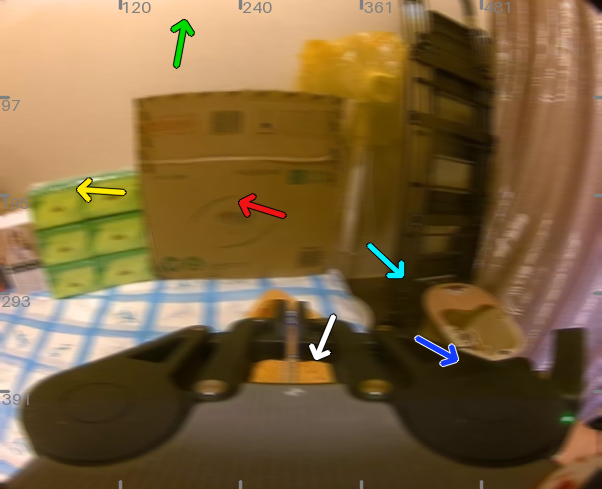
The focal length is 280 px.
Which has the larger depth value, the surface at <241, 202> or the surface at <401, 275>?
the surface at <401, 275>
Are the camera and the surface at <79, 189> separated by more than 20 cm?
yes
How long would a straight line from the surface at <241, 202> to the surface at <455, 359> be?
approximately 51 cm
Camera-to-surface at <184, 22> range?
approximately 74 cm
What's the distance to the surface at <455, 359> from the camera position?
approximately 6 cm
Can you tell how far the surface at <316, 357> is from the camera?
approximately 9 cm
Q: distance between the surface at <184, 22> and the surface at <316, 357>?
approximately 113 cm
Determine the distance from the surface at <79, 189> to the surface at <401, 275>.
approximately 111 cm
